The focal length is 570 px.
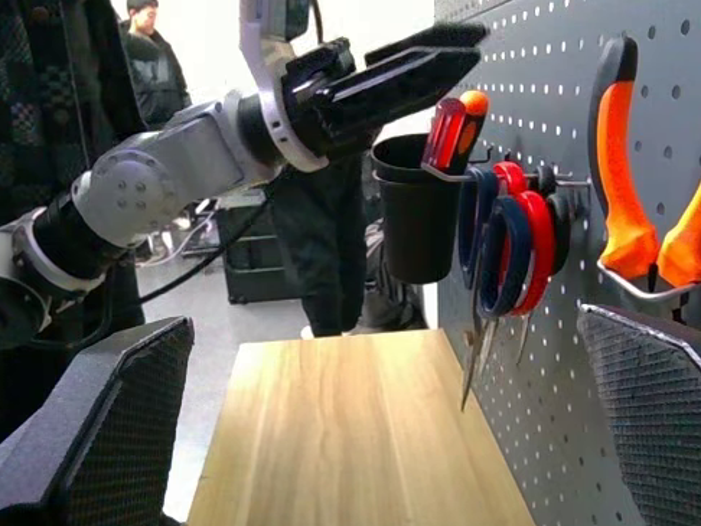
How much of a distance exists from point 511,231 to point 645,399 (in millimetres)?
232

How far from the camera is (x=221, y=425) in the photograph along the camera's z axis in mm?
615

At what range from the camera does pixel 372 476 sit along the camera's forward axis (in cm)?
51.9

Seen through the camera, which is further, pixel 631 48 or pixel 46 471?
pixel 631 48

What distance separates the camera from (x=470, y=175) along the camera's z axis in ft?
1.212

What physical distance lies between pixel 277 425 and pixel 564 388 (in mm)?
336

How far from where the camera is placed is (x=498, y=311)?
333mm

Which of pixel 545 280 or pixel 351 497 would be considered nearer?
pixel 545 280

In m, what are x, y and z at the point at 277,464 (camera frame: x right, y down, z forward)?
(-0.071, 0.197, 0.544)

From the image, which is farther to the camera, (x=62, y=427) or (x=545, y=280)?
(x=545, y=280)

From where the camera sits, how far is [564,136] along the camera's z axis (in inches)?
13.25

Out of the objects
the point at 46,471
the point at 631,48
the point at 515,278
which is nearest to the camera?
the point at 46,471

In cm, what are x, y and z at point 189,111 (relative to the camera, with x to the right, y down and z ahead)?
(-10.4, -9.8, 36.9)

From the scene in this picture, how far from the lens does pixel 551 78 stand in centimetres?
35.2

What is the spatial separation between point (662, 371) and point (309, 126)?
27.7 centimetres

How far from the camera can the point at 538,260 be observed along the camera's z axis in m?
0.311

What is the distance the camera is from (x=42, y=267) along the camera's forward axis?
0.385 metres

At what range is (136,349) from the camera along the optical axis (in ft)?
0.262

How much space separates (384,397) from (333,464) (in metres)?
0.133

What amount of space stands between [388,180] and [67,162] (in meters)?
0.301

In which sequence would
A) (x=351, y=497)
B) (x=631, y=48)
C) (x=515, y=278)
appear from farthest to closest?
(x=351, y=497), (x=515, y=278), (x=631, y=48)

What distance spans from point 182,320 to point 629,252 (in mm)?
184

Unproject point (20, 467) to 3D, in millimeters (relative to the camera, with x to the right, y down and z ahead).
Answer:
(-36, 22, 59)
